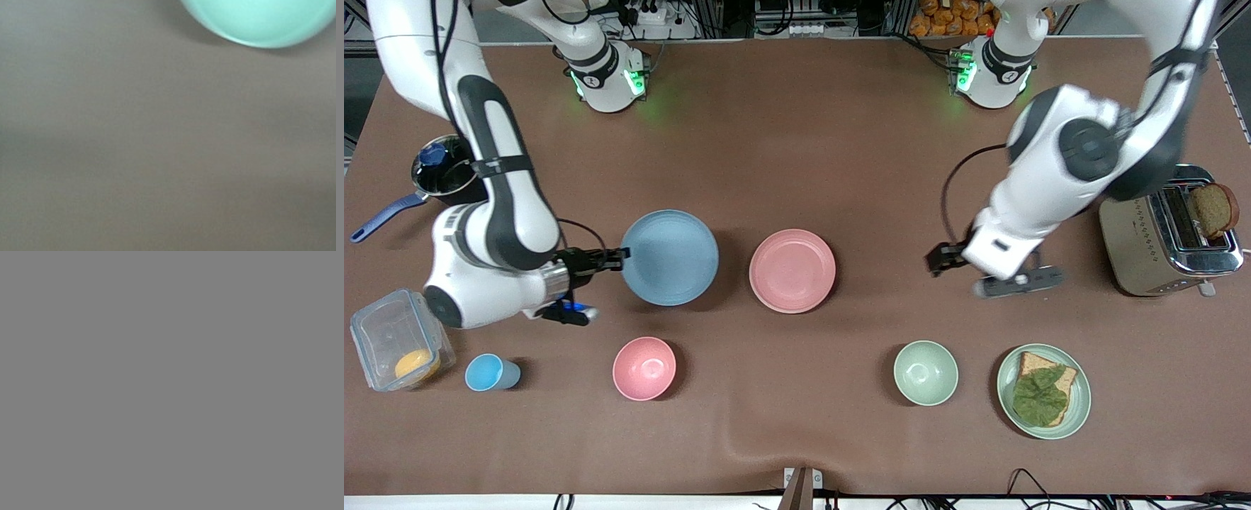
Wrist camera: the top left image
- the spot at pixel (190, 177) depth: 43.6 cm
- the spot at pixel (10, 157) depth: 44.8 cm
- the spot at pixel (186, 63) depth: 42.2 cm
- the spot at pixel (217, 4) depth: 39.1 cm
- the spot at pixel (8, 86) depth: 43.9 cm
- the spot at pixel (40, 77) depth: 43.5 cm
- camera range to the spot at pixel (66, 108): 43.7 cm
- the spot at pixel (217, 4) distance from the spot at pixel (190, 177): 15.7 cm
